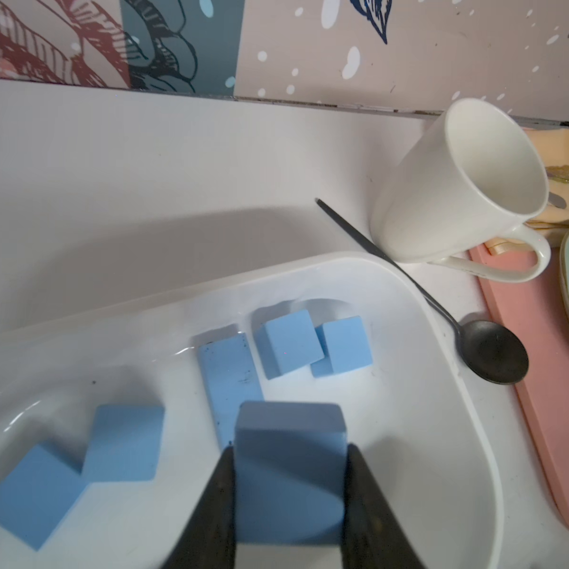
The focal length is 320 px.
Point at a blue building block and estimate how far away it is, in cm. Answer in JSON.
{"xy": [291, 437], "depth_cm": 8.0}
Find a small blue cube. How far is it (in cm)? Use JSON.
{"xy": [288, 344], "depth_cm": 18.6}
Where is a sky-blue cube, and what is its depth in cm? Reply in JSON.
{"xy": [342, 334], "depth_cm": 19.9}
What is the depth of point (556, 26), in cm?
34.2
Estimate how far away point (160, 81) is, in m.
0.27
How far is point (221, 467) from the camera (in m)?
0.08
